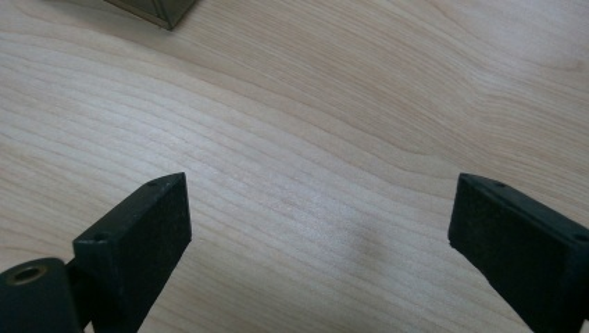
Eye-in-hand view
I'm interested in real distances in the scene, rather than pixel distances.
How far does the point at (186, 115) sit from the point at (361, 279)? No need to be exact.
It comes to 11 centimeters.
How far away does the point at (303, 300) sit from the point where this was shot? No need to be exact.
Close to 12 centimeters.
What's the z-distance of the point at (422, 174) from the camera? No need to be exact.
14 centimeters or so.
